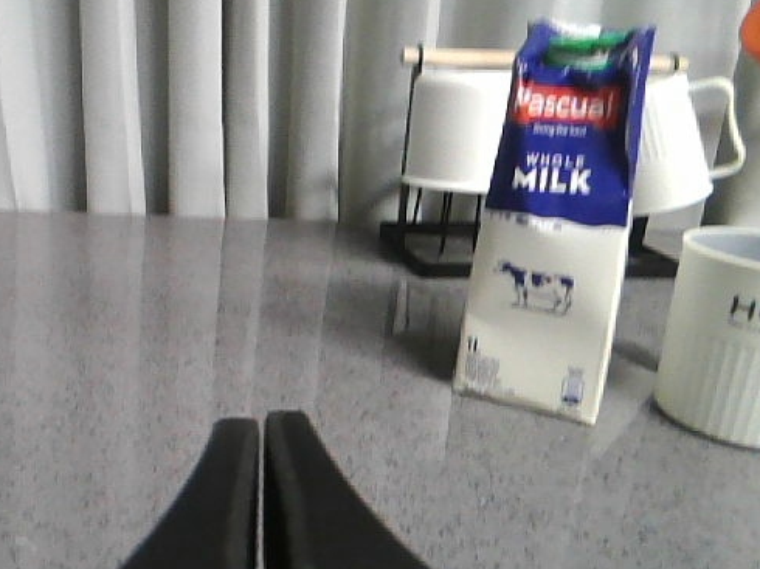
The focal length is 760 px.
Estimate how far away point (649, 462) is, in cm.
37.1
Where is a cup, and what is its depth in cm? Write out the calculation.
Location: (715, 366)
Endpoints: (713, 227), (713, 436)
Span in the image = 436 − 227 = 209 px
Actual span ≈ 11.4 cm
Depth = focal length × actual span / span in the image = 760 × 11.4 / 209 = 41.5 cm
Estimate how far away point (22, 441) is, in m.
0.359
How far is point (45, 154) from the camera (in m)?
0.757
